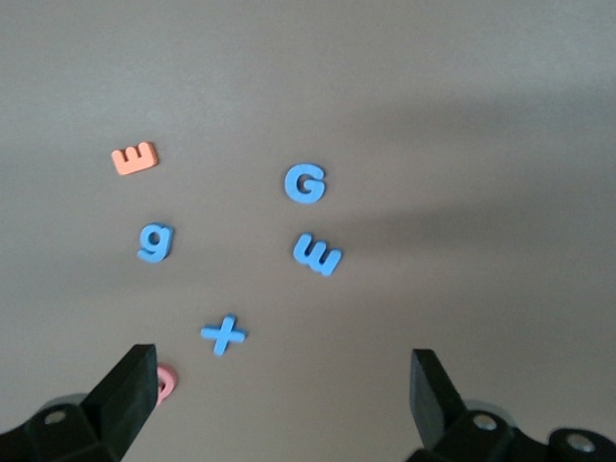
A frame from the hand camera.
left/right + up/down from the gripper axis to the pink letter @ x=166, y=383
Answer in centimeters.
left 12.1 centimeters, then down 11.8 centimeters

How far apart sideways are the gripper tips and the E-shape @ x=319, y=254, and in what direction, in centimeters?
right 1.7 centimeters

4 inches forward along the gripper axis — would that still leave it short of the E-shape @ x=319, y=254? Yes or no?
yes

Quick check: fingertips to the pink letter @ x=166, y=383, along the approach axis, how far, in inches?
8.5 inches

